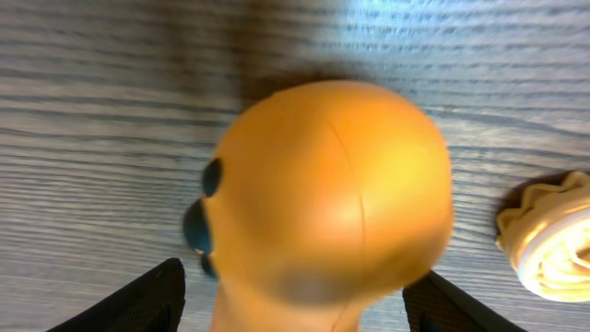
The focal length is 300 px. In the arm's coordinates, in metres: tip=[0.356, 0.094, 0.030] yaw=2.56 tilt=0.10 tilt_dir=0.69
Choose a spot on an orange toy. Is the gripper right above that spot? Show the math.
Orange toy: at (328, 210)
Going straight down, the gripper lands at: (297, 196)
Offset right in the picture ≈ 0.007 m
Offset up in the picture ≈ 0.043 m (measured parallel to the ground, though from here the point appears below the landing spot)
Picture right, in the arm's axes = (cos(yaw), sin(yaw)) = (cos(2.56), sin(2.56)) = (-0.836, 0.549)
Picture up, in the arm's axes = (-sin(yaw), cos(yaw)) = (-0.549, -0.836)
Move = offset right · picture right + offset up · picture up = 0.007 · (-0.836, 0.549) + 0.043 · (-0.549, -0.836) = (-0.029, -0.032) m
Goal = tip + move = (0.356, 0.094) + (-0.029, -0.032) = (0.327, 0.062) m
Length of the move = √((-0.029)² + (-0.032)²) = 0.043 m
Lined up (within 0.02 m)? 0.043 ≥ 0.02, so no
